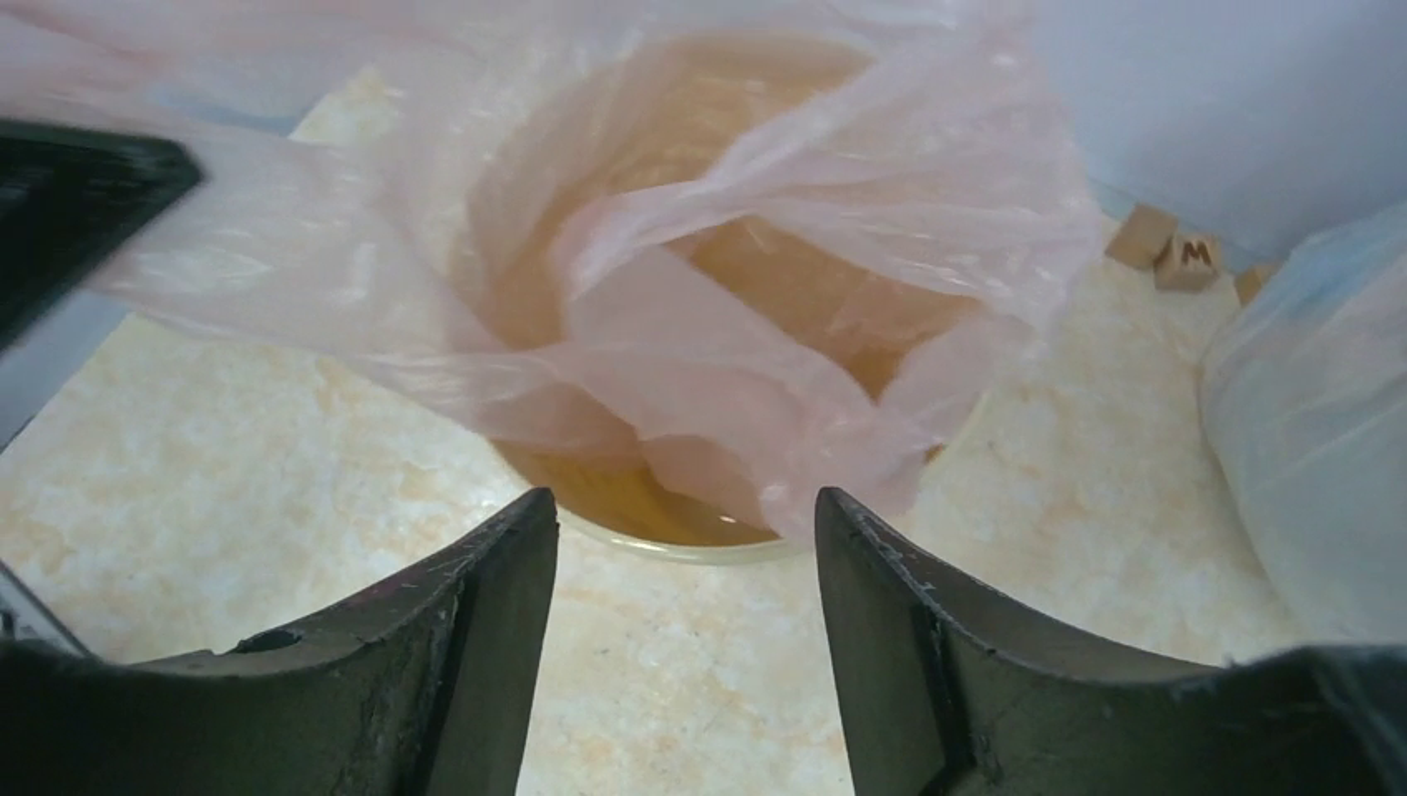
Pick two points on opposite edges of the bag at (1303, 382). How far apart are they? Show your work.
True span: about 21.3 cm
Edges: (1303, 244), (1303, 622)
Apparent span = 622 - 244 = 378 px
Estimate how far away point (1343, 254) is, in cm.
36.3
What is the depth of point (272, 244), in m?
0.219
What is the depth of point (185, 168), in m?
0.196
